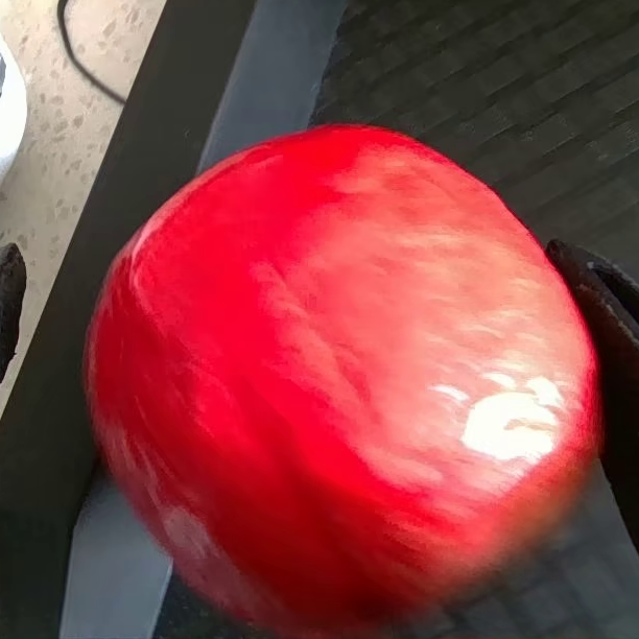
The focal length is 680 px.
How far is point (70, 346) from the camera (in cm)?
14.4
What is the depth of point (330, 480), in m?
0.081
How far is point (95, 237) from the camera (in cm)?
15.2
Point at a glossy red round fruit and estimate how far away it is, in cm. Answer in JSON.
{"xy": [340, 378], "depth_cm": 8.3}
